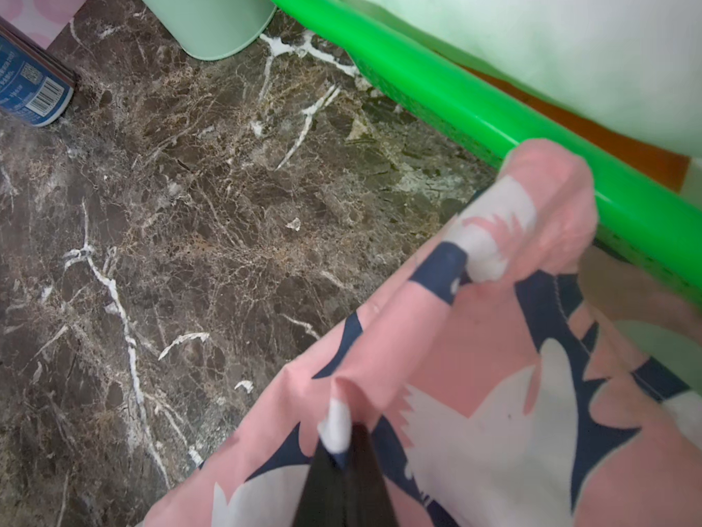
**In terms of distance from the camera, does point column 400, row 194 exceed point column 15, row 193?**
no

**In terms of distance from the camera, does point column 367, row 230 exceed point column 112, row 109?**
no

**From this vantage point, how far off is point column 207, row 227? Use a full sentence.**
Point column 207, row 227 sits 25.4 cm from the camera.

